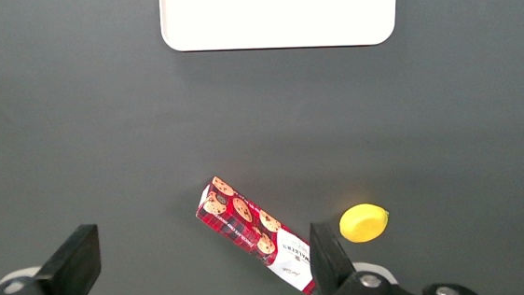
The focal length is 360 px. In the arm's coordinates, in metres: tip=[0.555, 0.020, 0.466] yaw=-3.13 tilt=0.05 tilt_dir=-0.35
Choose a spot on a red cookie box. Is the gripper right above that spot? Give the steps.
Red cookie box: at (255, 234)
Spot straight below the gripper: (232, 98)
Offset right in the image ~ 0.036 m
Offset up in the image ~ -0.210 m
Image right, in the arm's axes = (cos(yaw), sin(yaw)) = (cos(-3.13), sin(-3.13)) = (-1.000, -0.012)
Image up, in the arm's axes = (-sin(yaw), cos(yaw)) = (0.012, -1.000)
Move = offset right * image right + offset up * image up = 0.036 * (-1.000, -0.012) + (-0.210) * (0.012, -1.000) = (-0.039, 0.210) m
Target = tip + move = (0.555, 0.020) + (-0.039, 0.210) = (0.516, 0.230) m
Length of the move = sqrt((-0.039)**2 + 0.210**2) = 0.214 m
Lined up (within 0.02 m)? 0.214 >= 0.02, so no
